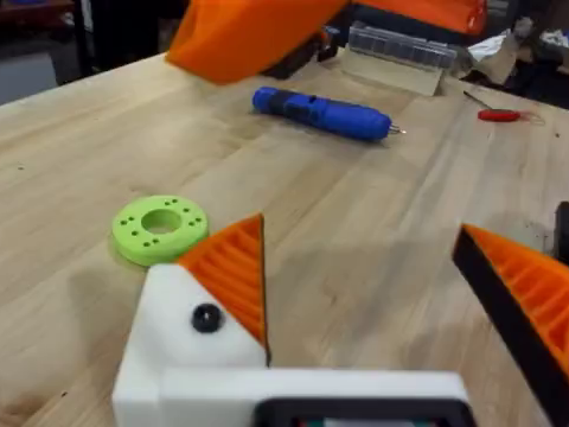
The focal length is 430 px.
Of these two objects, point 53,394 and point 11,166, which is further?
point 11,166

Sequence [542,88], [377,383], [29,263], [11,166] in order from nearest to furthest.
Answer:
[377,383]
[29,263]
[11,166]
[542,88]

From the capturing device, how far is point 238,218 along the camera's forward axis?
1.492 feet

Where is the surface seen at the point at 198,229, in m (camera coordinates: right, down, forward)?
(-0.081, 0.015, 0.402)

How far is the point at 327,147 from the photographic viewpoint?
608 mm

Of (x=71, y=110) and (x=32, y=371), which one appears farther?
(x=71, y=110)

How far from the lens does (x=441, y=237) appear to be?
477mm

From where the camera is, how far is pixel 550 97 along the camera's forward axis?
4.108ft

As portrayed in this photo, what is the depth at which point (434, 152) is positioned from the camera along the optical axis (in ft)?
2.09

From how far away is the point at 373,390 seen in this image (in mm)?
101

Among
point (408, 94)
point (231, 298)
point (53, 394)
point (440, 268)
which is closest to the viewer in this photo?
point (231, 298)

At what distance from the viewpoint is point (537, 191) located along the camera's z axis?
0.59m

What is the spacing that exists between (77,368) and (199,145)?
33.9cm

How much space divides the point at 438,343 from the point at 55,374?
0.967 feet

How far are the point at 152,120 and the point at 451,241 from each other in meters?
0.42

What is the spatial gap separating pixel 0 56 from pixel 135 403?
1615mm

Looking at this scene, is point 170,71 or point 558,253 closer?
point 558,253

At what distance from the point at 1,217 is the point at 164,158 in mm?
191

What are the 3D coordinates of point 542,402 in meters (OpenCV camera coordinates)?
(0.086, 0.063, 0.148)

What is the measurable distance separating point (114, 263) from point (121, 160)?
178 mm

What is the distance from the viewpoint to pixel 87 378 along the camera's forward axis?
0.29m

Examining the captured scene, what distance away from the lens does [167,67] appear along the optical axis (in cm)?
77.5

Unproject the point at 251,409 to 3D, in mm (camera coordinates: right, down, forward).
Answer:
(-8, 45, 99)
